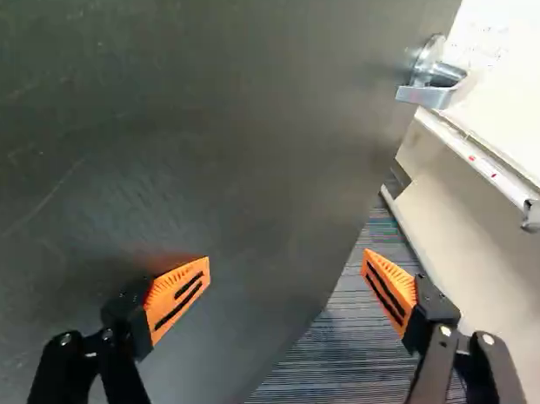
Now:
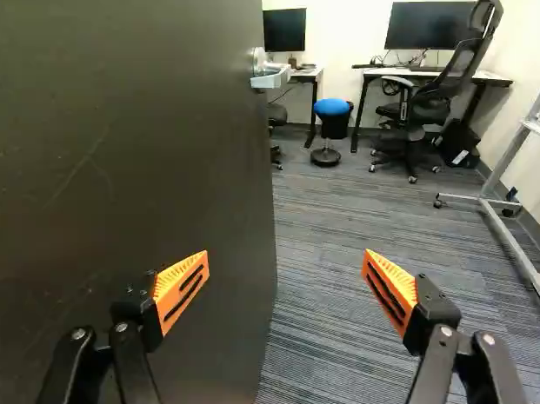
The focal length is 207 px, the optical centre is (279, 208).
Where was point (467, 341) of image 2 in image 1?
on the gripper
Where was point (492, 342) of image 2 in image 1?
on the gripper
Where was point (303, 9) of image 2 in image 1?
out of view
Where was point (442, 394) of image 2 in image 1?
on the gripper
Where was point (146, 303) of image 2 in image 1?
on the gripper
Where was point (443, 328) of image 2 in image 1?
on the gripper
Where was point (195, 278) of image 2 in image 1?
on the gripper
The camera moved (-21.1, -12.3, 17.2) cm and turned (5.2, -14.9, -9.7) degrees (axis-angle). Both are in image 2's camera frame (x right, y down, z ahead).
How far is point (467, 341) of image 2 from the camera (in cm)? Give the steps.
Same point in image 1: it moves with the camera, so can't triangulate
Depth by eye ≈ 10.1 cm
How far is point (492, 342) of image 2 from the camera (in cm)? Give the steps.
Same point in image 1: it moves with the camera, so can't triangulate
Depth by eye ≈ 9.4 cm
